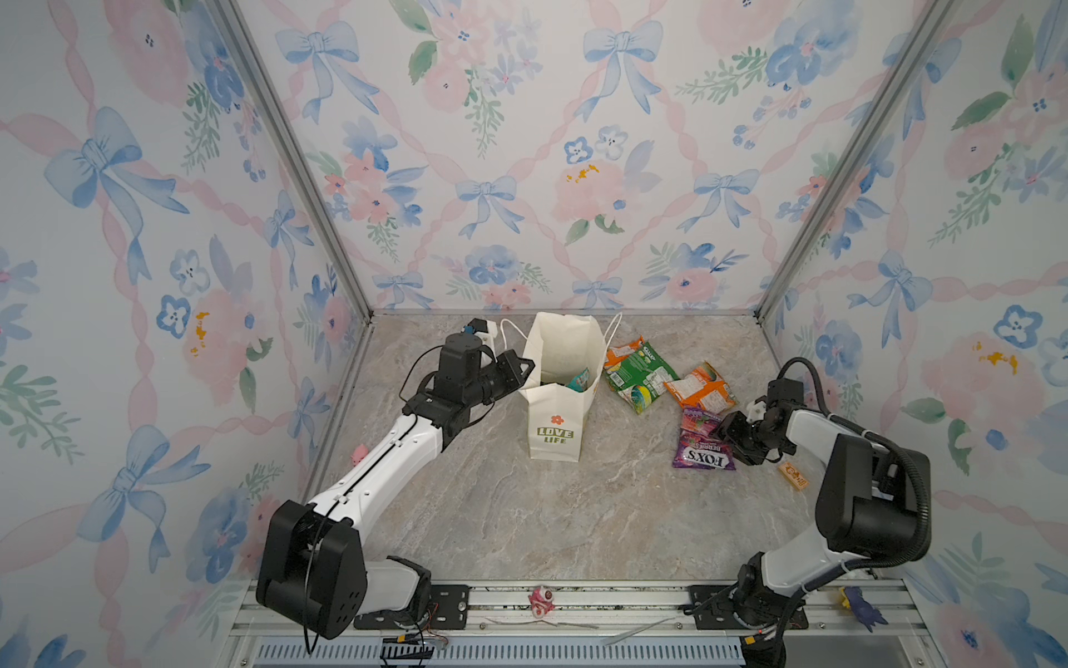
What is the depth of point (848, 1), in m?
0.718
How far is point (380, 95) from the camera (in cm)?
82.7
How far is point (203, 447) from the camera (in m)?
0.655
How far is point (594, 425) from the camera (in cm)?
100.0
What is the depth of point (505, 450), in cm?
95.4
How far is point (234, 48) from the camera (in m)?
0.727
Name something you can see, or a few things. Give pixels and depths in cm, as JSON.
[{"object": "purple toy figure", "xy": [853, 600], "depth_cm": 74.5}, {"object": "pink toy figure", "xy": [540, 601], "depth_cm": 72.1}, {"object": "aluminium base rail", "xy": [599, 623], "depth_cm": 74.2}]
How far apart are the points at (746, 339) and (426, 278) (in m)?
0.926
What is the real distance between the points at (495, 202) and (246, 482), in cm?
78.1
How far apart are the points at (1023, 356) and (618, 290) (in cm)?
80.8
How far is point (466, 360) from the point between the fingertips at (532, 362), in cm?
21.3
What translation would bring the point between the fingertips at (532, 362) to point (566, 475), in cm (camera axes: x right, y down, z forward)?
7.3, 25.1, 10.5
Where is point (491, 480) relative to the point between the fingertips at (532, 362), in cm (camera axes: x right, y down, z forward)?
-9.2, 26.0, 10.0
